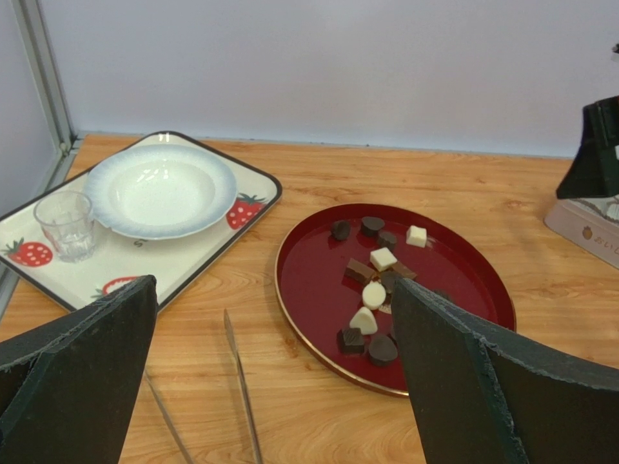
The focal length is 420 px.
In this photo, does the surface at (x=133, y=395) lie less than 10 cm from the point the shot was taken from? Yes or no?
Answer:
no
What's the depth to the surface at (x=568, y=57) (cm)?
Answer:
76.3 cm
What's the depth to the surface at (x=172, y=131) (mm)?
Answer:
721 mm
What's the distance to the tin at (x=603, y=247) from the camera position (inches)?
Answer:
26.2 in
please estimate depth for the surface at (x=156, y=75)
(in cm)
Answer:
68.8 cm
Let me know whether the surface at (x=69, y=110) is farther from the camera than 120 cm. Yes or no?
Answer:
no
